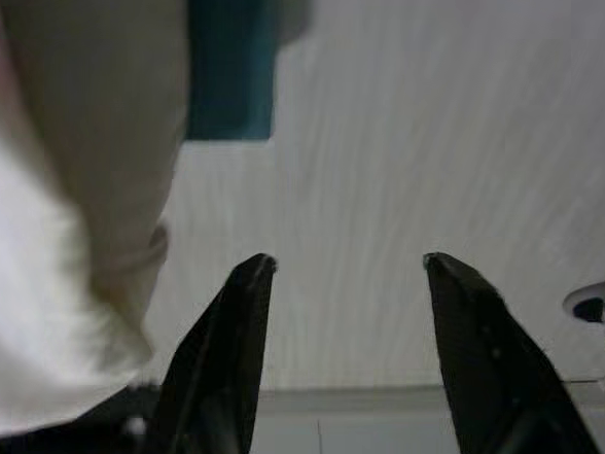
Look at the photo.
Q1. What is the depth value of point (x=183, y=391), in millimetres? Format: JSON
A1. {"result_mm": 68}

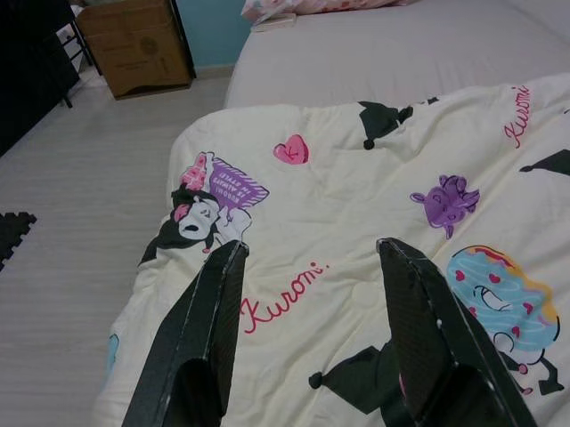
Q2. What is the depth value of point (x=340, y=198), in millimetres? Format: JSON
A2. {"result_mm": 588}

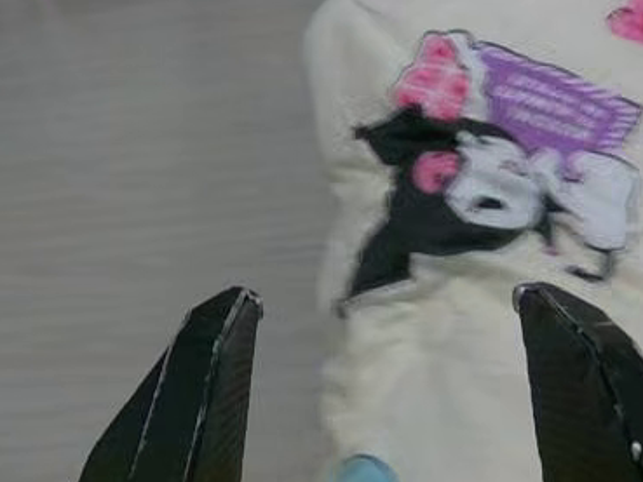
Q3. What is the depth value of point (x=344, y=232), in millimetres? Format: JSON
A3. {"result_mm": 555}

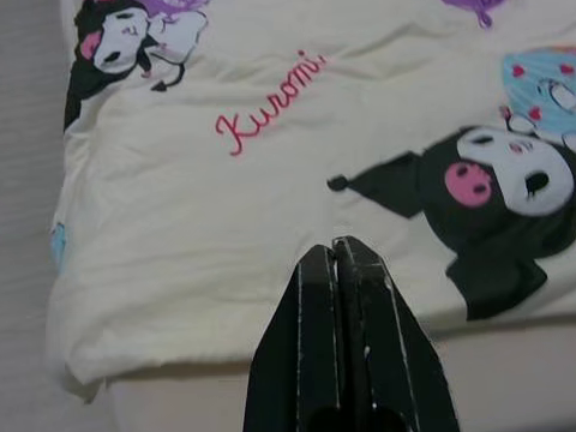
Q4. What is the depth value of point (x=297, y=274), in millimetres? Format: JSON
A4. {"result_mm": 90}

